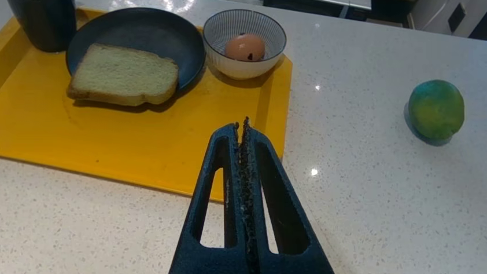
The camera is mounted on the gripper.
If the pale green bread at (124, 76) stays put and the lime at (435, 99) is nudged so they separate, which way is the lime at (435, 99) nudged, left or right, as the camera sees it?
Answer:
Right
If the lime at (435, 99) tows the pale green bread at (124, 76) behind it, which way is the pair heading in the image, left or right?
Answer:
Right
